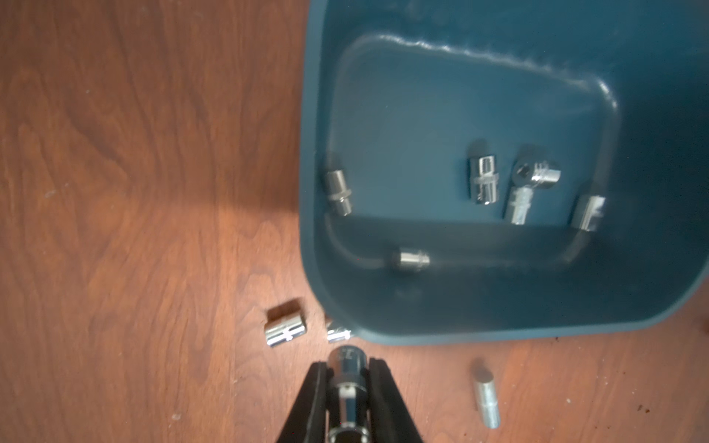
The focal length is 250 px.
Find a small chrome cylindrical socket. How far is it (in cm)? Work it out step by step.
Position in the image: (338, 191)
Edges: (335, 169), (342, 215)
Span in pixels = √((342 − 335)² + (215 − 169)²) = 47 px
Actual span ≈ 2.7 cm
Distance = focal length × actual span ÷ span in pixels = 250 × 2.7 ÷ 47 = 14.4 cm
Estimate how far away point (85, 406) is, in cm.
16.5
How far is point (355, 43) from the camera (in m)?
0.146
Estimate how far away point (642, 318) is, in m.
0.149
